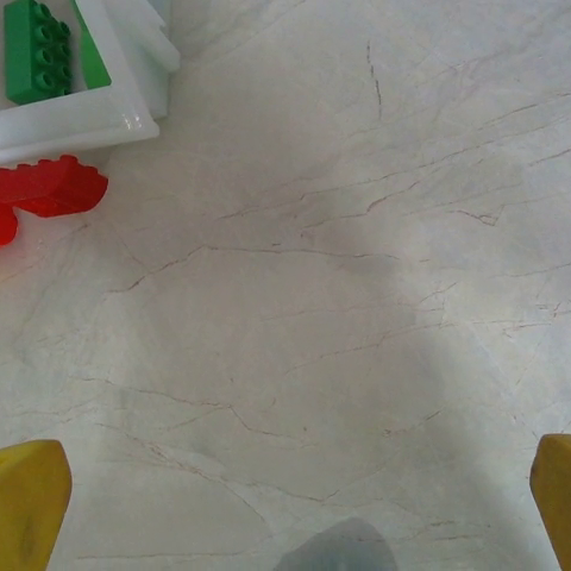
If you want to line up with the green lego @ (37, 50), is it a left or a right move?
left

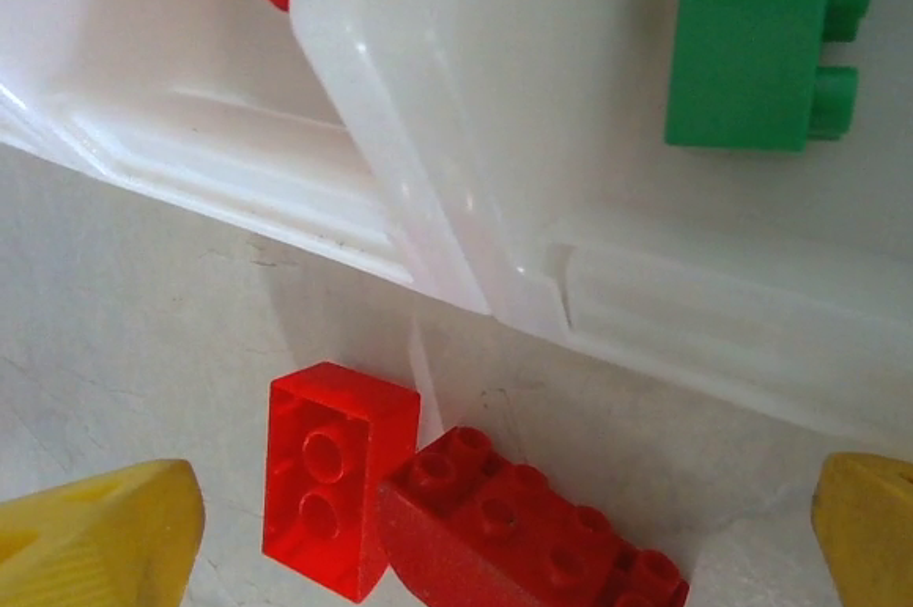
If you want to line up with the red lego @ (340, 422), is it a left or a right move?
left

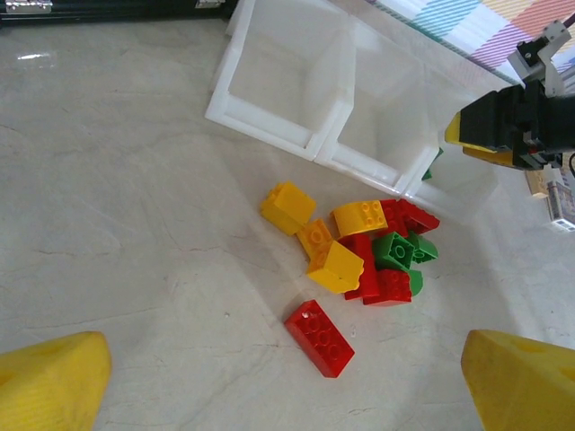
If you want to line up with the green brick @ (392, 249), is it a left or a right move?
right

